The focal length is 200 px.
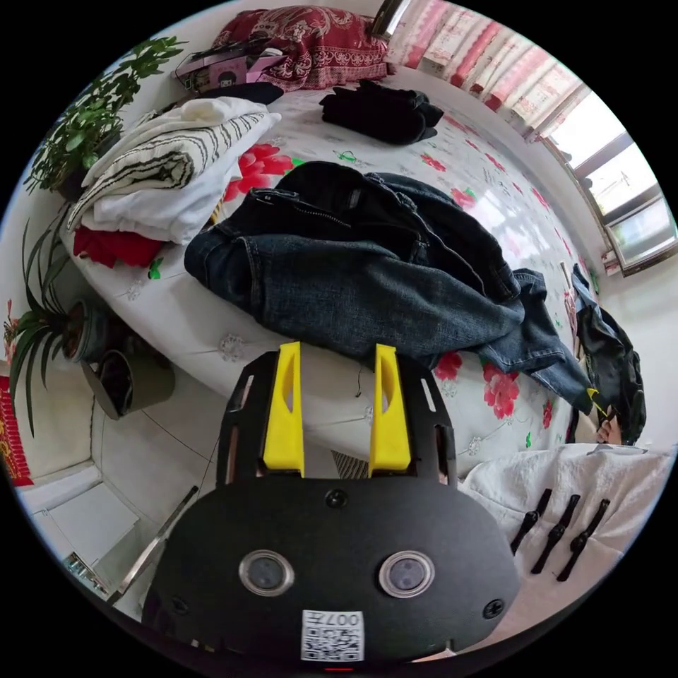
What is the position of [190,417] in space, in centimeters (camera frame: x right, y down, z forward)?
(-96.3, 46.1, 100.1)

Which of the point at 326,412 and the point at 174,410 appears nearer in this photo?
the point at 326,412

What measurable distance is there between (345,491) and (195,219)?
33.4cm

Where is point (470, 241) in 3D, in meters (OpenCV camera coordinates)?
(0.191, -0.153, 0.231)

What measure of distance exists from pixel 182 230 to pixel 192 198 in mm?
48

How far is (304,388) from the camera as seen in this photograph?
0.244 meters

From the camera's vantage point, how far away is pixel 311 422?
0.242 meters

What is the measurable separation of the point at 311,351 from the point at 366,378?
8.3 cm

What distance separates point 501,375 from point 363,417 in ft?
1.080

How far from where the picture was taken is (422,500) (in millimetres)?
45

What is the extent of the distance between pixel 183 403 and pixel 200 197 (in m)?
1.293

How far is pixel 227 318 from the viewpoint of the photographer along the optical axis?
0.241 metres

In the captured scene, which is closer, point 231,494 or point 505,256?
point 231,494

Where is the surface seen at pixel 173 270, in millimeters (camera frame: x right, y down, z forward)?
(-261, -116, 230)

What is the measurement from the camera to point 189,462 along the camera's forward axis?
3.086 feet

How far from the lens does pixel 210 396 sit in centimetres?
105.8

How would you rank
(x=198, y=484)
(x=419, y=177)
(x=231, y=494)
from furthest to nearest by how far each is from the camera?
(x=198, y=484)
(x=419, y=177)
(x=231, y=494)

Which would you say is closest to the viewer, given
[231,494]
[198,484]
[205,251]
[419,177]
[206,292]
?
[231,494]

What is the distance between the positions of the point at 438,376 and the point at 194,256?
1.256ft

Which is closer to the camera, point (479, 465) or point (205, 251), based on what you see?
point (205, 251)

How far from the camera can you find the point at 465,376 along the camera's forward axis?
31.9 centimetres

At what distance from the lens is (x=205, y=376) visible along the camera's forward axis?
9.29 inches

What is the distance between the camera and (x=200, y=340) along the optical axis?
231 millimetres
